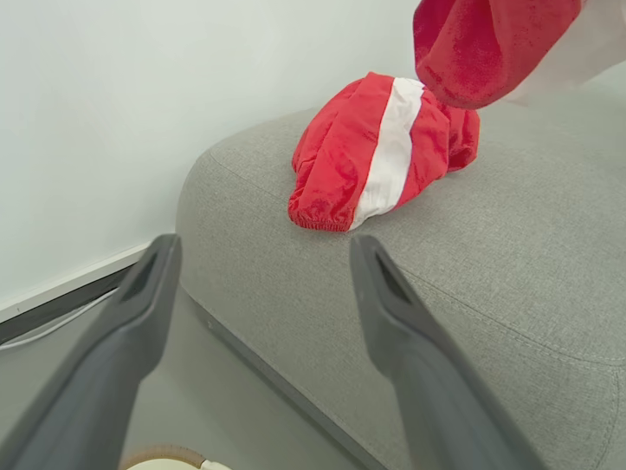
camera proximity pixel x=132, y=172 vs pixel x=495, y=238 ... pixel x=495, y=238
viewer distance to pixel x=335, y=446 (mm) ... 540
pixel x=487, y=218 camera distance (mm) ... 418
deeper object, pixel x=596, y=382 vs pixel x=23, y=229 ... pixel x=23, y=229
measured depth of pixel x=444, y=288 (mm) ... 365
